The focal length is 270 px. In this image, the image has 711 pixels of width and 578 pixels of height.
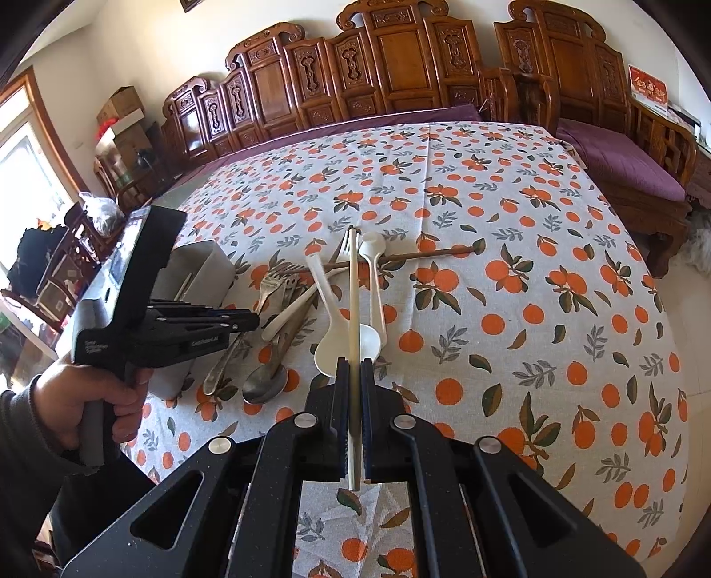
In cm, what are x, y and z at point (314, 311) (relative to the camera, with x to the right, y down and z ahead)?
(-3.9, 1.1, 27.1)

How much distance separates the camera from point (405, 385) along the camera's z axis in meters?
0.200

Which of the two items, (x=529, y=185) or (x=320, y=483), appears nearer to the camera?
(x=320, y=483)

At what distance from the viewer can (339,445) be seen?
71mm

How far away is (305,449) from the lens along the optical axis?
7.0 centimetres

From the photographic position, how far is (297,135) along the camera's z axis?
1.140 metres

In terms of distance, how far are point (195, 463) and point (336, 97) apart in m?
1.437

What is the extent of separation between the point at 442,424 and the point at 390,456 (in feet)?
0.411

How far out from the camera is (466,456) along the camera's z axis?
67 millimetres

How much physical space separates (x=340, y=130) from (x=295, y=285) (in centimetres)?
99.5

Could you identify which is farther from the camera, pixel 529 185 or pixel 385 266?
pixel 529 185

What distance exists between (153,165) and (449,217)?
6.748ft

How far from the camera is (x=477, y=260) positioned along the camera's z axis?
255 millimetres

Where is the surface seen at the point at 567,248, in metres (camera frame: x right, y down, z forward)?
(0.237, -0.057, 0.232)

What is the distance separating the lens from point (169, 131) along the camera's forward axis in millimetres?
1393

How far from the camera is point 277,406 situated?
215 mm

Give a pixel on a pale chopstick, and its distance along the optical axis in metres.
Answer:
(353, 289), 0.165 metres

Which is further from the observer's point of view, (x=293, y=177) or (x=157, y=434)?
(x=293, y=177)
